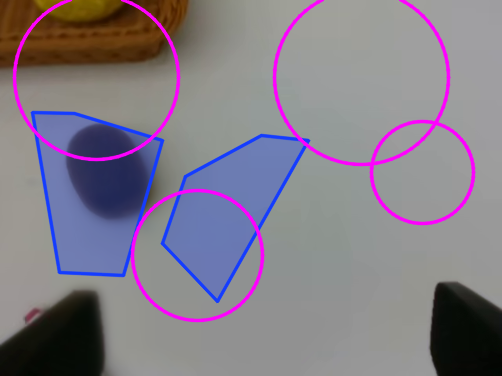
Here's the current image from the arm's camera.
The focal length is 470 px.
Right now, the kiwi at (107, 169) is 0.253 m from the gripper tips.
